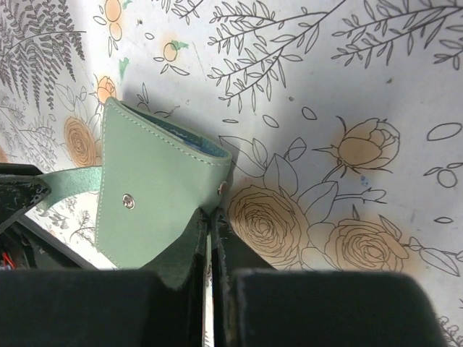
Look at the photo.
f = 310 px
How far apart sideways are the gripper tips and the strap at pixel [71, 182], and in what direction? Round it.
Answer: left by 3 inches
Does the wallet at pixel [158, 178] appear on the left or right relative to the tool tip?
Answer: left
